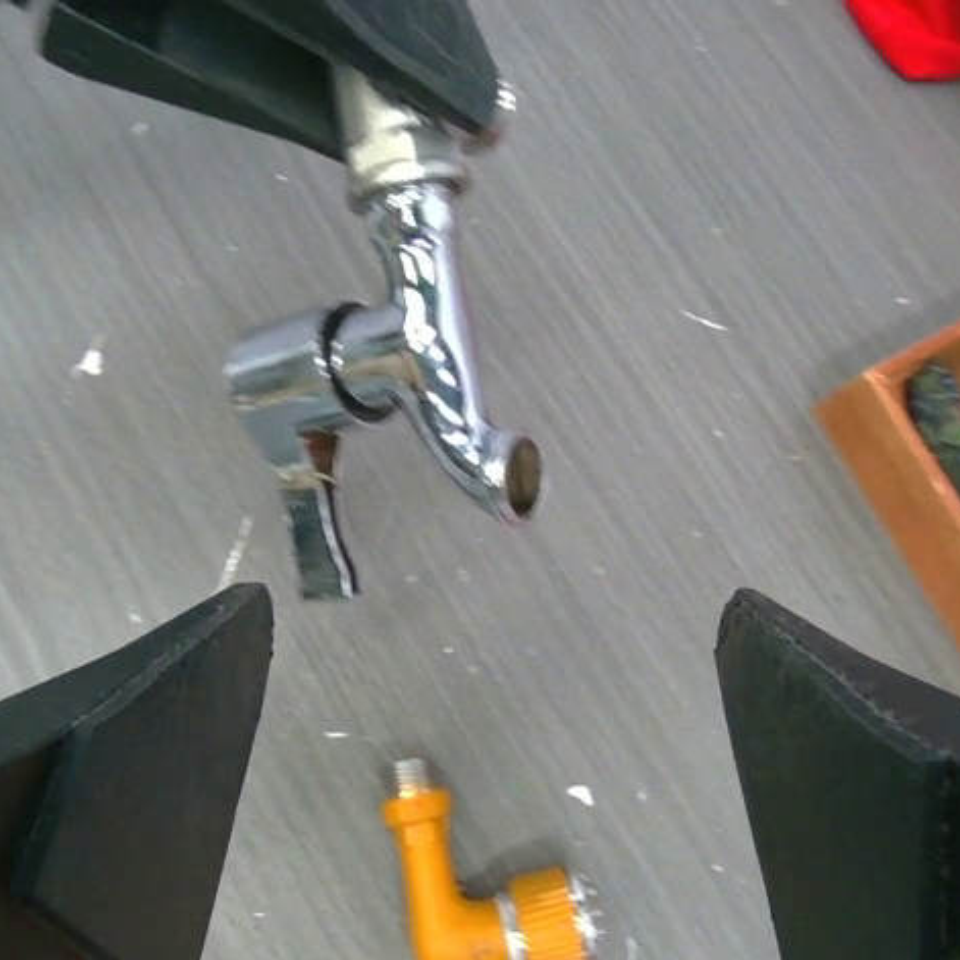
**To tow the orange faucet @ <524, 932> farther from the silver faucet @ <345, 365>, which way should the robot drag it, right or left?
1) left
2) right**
2) right

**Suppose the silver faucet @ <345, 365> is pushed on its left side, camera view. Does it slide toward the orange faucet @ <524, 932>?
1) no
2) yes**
2) yes

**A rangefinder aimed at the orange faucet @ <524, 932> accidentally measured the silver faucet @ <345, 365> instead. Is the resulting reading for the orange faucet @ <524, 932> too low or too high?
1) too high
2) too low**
2) too low

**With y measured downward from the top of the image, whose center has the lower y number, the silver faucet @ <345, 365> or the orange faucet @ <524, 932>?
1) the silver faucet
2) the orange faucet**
1) the silver faucet

